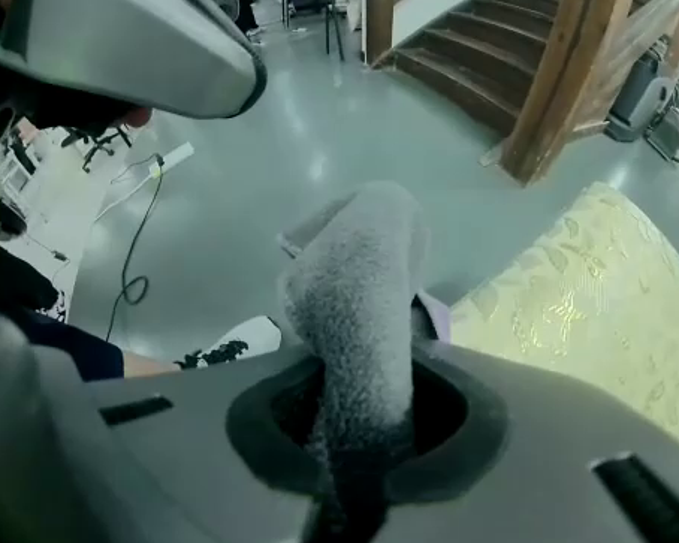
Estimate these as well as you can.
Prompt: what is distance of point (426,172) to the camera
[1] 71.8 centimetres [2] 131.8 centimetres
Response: [1]

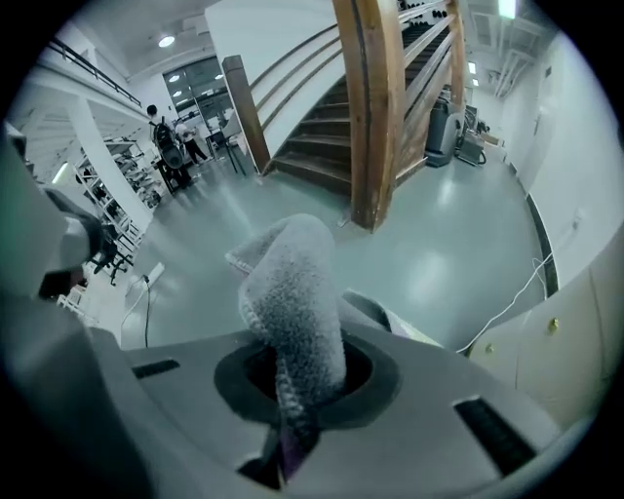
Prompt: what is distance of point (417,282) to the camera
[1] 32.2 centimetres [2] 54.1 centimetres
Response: [2]

